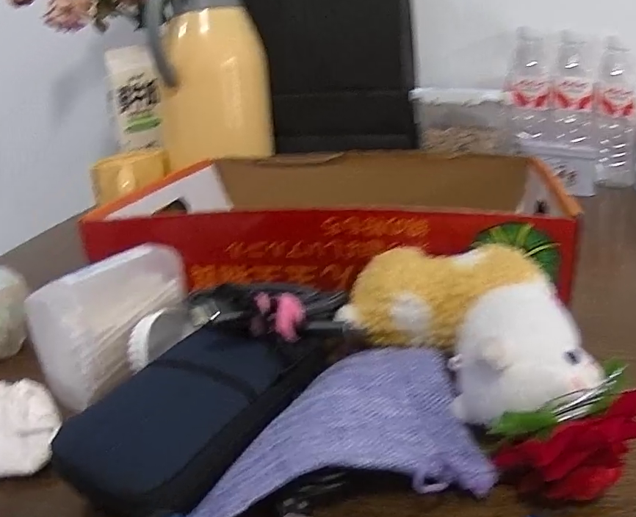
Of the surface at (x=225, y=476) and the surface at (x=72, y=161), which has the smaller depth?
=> the surface at (x=225, y=476)
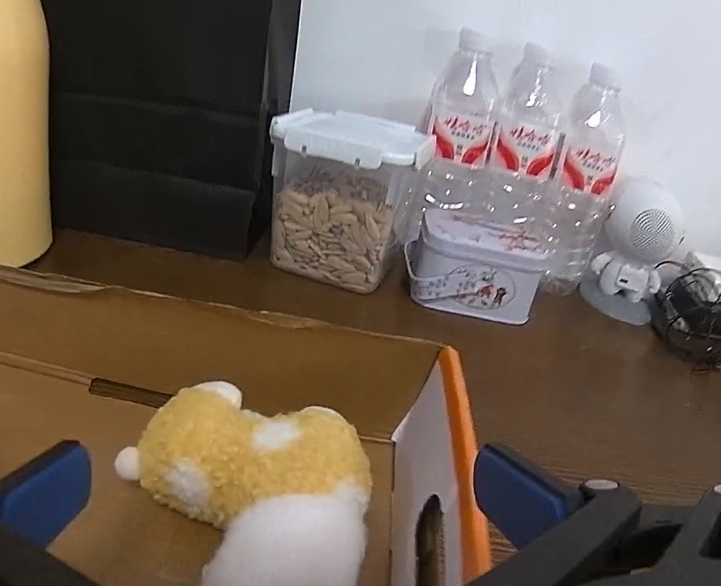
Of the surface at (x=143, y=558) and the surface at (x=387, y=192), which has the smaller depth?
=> the surface at (x=143, y=558)
